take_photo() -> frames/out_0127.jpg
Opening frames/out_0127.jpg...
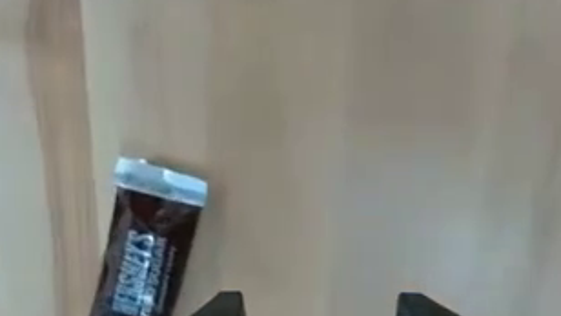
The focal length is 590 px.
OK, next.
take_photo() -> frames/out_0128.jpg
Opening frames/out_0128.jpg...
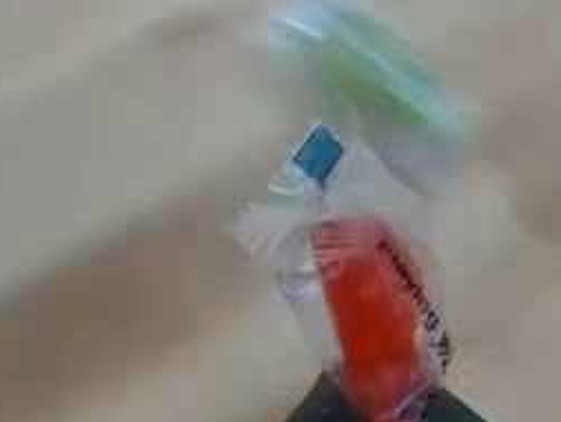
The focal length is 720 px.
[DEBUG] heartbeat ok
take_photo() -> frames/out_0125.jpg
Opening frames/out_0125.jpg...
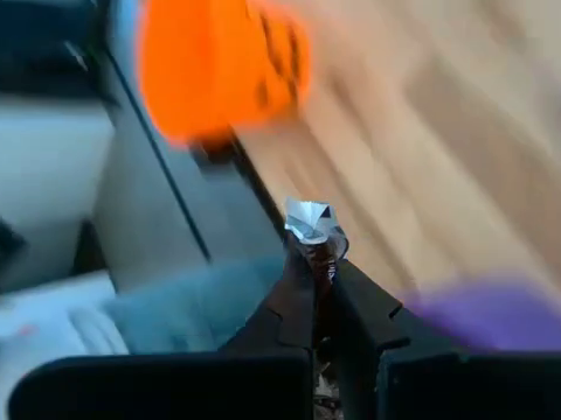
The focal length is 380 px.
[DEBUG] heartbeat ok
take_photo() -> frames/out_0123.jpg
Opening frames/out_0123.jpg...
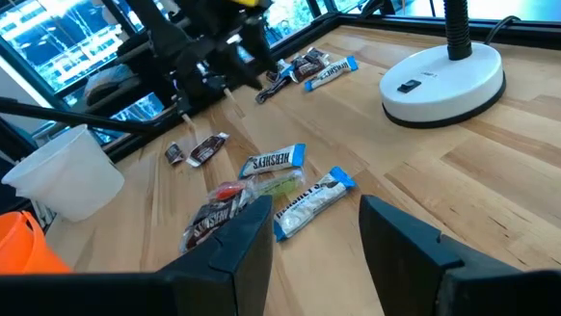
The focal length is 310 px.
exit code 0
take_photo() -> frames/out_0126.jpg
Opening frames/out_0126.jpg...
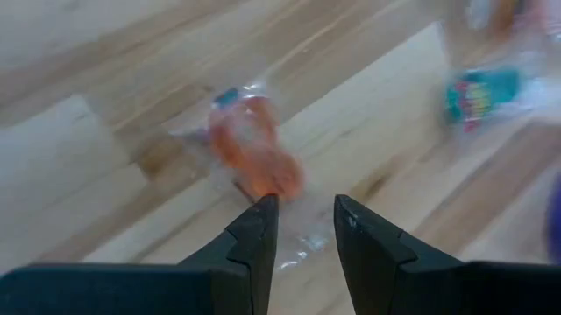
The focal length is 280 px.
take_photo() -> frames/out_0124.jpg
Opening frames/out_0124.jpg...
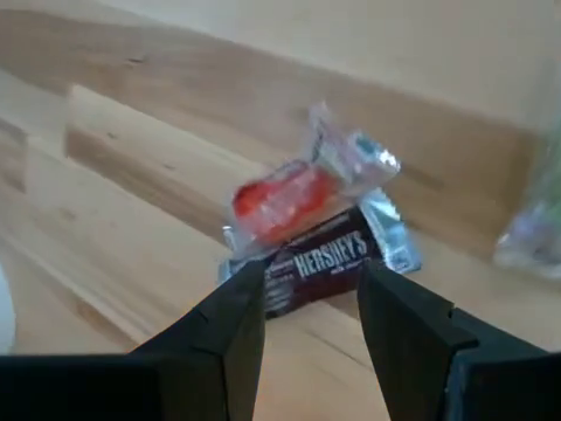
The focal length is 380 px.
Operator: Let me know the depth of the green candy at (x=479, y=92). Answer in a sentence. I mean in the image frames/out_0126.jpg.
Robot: I'd say 135mm.
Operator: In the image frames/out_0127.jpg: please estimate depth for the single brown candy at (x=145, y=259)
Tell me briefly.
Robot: 207mm or so.
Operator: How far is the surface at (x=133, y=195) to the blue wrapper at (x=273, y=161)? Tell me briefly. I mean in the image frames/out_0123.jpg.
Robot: About 281mm apart.
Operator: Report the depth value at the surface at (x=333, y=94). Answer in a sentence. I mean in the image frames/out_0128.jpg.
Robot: The depth is 228mm.
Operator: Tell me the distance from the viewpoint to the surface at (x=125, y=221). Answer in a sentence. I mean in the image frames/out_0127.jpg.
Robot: The depth is 205mm.
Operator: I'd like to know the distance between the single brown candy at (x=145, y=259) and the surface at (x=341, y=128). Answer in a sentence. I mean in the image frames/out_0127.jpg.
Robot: I get 83mm.
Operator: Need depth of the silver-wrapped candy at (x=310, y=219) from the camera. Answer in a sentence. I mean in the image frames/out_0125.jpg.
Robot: It's about 96mm away.
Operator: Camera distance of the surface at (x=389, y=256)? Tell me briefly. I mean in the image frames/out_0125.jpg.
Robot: 331mm from the camera.
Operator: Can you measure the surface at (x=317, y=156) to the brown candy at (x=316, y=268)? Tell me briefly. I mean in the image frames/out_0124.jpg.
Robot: Straight line: 44mm.
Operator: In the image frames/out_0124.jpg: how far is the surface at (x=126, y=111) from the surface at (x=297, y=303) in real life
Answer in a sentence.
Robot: I get 132mm.
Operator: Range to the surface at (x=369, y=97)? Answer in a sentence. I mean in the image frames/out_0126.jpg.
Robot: I'd estimate 123mm.
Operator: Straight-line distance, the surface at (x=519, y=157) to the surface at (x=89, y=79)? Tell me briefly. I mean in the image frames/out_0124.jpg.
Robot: Just about 207mm.
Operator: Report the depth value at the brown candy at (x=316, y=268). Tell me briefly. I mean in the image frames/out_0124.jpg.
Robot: Close to 146mm.
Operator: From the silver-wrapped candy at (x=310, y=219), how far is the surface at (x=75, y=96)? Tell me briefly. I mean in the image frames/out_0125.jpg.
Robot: Estimated: 3095mm.
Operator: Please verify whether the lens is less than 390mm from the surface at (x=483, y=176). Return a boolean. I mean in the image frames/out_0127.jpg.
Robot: True
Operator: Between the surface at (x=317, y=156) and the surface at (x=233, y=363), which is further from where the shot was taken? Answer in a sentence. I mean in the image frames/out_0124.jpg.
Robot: The more distant is the surface at (x=317, y=156).
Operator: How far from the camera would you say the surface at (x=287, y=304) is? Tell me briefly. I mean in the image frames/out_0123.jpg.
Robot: Roughly 242mm from the viewpoint.
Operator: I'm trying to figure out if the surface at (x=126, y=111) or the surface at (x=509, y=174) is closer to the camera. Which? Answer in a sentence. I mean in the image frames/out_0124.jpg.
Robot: Pretty sure it's the surface at (x=509, y=174).
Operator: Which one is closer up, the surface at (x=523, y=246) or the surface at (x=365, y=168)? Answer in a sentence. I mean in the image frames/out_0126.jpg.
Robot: That would be the surface at (x=365, y=168).
